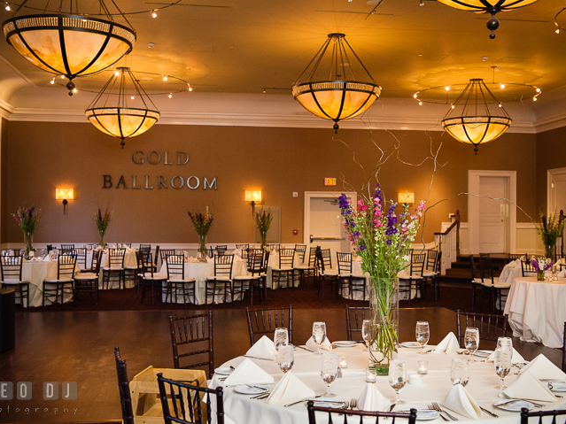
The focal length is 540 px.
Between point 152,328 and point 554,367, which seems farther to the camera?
point 152,328

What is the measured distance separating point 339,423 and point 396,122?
12878 mm

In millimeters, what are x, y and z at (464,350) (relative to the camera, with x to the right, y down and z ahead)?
(1127, 863, 3324)

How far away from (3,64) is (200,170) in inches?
198

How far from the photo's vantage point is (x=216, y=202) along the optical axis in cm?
1402

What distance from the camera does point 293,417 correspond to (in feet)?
7.56

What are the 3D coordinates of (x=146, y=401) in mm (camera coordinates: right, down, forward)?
(-895, 1244, 3537)

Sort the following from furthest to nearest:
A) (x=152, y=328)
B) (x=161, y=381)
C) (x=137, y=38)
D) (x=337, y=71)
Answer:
(x=337, y=71), (x=137, y=38), (x=152, y=328), (x=161, y=381)

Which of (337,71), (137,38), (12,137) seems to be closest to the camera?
(137,38)

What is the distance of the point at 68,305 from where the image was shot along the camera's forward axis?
32.0 ft

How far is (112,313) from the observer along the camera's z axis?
346 inches

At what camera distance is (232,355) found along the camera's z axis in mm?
6096

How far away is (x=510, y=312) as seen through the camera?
7256mm

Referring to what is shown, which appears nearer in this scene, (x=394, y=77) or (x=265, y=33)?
(x=265, y=33)

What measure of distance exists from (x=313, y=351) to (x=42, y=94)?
12.3 metres

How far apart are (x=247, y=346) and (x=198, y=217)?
4.78m

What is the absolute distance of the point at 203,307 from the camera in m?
9.69

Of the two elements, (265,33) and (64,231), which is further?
(64,231)

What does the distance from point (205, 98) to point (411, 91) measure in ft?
16.9

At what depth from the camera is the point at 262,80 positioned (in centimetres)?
1197

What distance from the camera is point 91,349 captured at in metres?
6.36

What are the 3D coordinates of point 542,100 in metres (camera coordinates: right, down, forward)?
(6.63, -2.85, 13.65)

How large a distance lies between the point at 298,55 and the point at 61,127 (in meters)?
7.00
